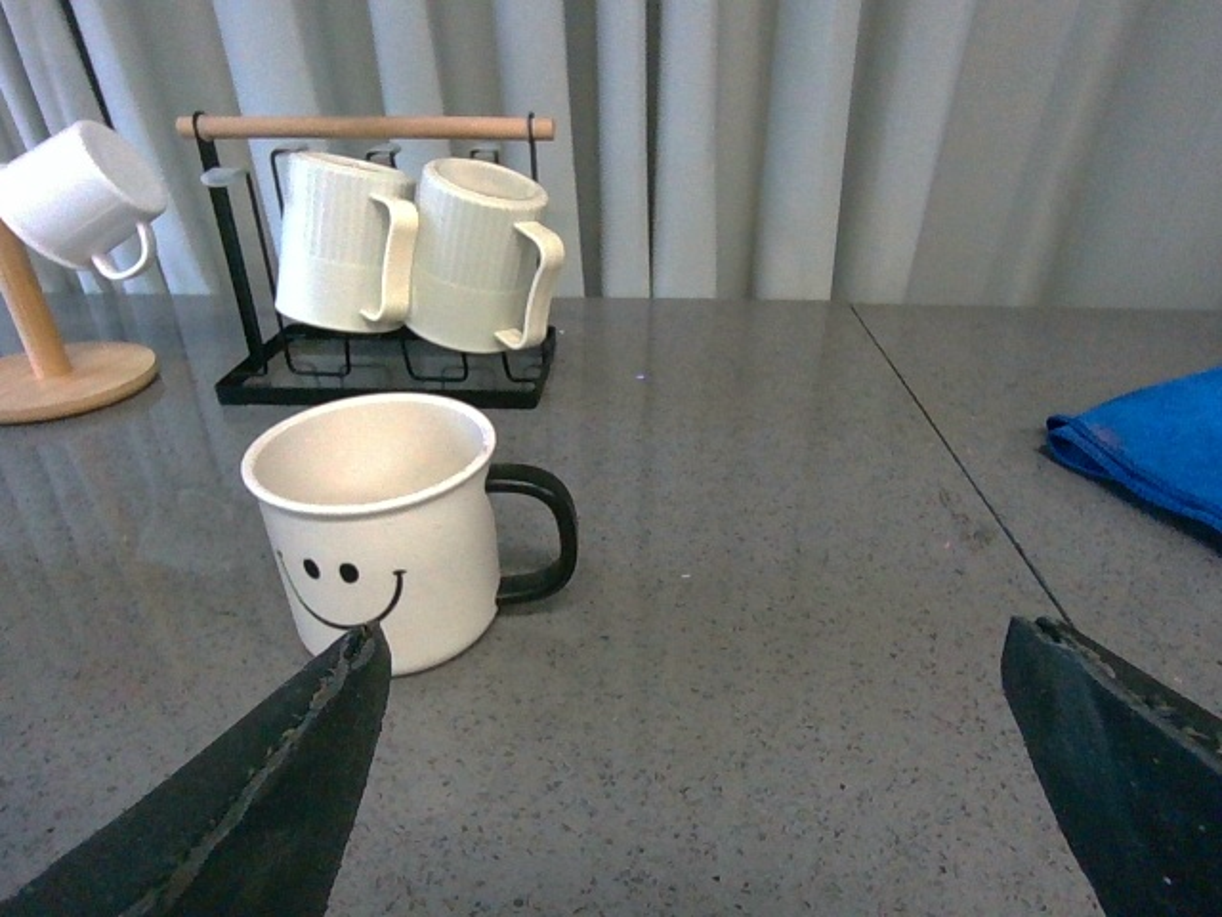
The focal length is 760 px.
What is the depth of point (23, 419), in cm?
49.5
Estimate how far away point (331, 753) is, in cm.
8.3
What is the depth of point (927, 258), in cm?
72.5
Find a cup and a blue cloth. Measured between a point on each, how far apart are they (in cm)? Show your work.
Cup: at (384, 526), depth ≈ 26.5 cm
Blue cloth: at (1146, 449), depth ≈ 42.2 cm
Gap in the image plane ≈ 38.0 cm
Depth gap = 42.2 − 26.5 = 15.7 cm
Distance = √(gap in the image plane² + depth gap²) = √(38.0² + 15.7²) = 41.1 cm
